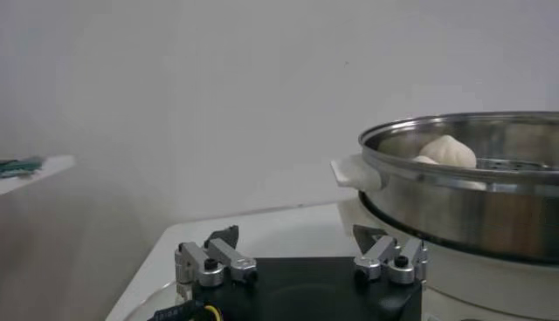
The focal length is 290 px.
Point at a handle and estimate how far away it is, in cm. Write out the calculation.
Position in the image: (358, 176)
Edges: (337, 180), (374, 170)
Span in pixels = sqrt((374 - 337)^2 + (180 - 170)^2) = 38 px
Real span: about 4.1 cm
Distance from the camera = focal length * real span / span in pixels = 290 * 4.1 / 38 = 31.3 cm
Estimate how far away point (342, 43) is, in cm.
61.2
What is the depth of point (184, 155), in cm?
65.5
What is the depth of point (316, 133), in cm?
66.3
